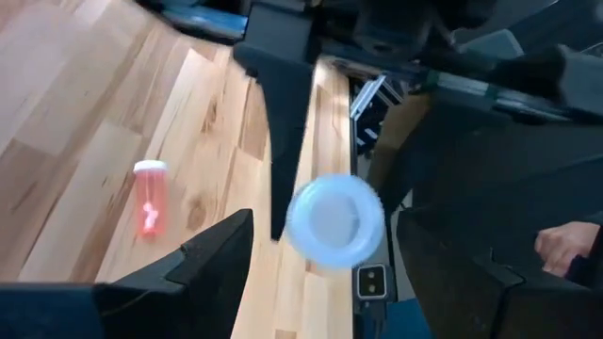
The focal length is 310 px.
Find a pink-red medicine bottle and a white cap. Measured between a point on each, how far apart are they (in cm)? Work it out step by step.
Pink-red medicine bottle: at (149, 169), depth: about 27.5 cm
White cap: at (335, 217), depth: about 10.4 cm
Offset across the image: about 15.1 cm
Depth offset = 27.5 - 10.4 = 17.1 cm
Straight-line distance = sqrt(offset across the image^2 + depth offset^2) = sqrt(15.1^2 + 17.1^2) = 22.8 cm
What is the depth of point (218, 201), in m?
0.329
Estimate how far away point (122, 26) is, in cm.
31.7
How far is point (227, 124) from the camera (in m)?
0.373
